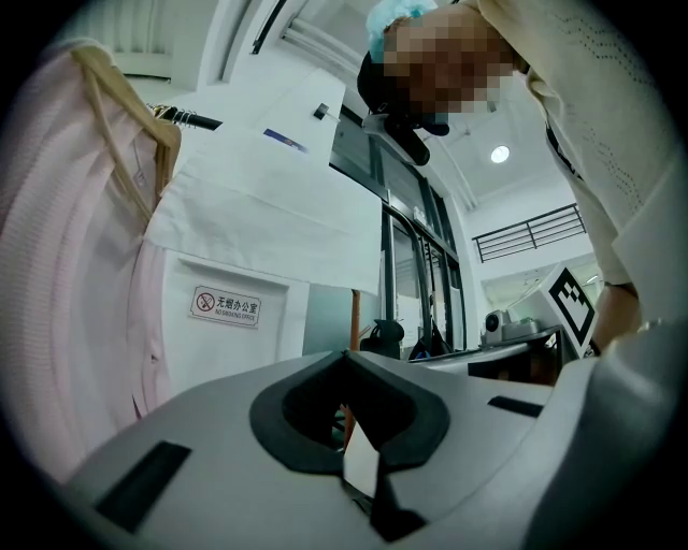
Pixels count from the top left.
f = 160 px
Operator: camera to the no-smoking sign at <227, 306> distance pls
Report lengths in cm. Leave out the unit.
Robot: 51.7
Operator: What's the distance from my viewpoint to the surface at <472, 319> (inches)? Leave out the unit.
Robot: 113.1
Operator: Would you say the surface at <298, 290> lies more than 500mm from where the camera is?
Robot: Yes.
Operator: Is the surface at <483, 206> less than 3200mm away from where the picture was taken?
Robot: No.
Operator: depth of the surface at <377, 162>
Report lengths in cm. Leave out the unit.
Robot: 220.1
